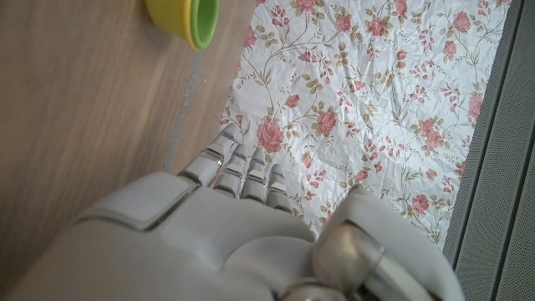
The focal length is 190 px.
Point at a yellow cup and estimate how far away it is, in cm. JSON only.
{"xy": [185, 17], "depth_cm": 13.1}
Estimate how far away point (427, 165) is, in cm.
60.9
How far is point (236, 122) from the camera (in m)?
0.521
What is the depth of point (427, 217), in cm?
61.3
